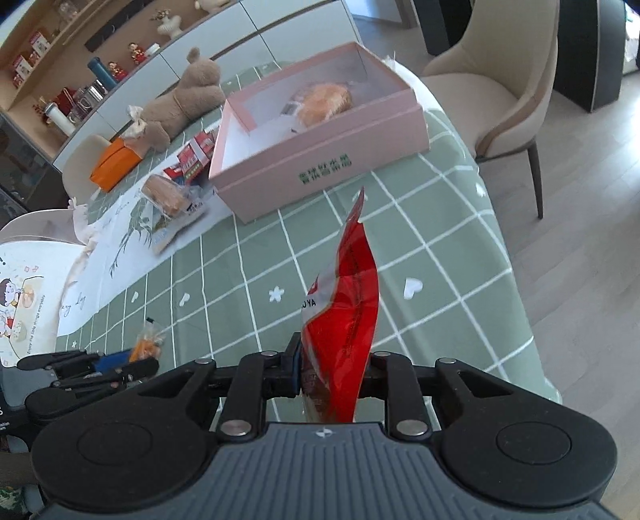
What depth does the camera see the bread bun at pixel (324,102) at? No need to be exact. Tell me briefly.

About 31 centimeters.

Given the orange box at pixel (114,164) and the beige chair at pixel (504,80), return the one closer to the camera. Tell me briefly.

The orange box is nearer the lens.

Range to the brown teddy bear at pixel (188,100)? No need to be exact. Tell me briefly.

About 51 centimeters.

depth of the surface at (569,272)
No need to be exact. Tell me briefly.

82 centimeters or so.

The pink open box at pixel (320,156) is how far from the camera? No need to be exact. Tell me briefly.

The depth is 25 centimeters.

